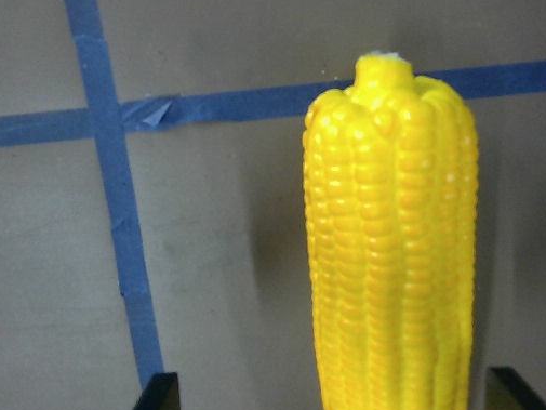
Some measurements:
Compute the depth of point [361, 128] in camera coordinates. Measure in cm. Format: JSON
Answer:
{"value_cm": 12.3}
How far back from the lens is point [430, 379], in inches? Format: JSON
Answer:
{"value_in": 5.5}
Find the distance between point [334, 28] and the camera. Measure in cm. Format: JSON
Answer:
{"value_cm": 15.7}
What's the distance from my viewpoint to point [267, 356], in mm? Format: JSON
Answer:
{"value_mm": 189}
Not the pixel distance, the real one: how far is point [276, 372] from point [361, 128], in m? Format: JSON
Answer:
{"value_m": 0.109}
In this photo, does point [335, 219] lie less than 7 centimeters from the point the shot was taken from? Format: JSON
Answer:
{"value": false}
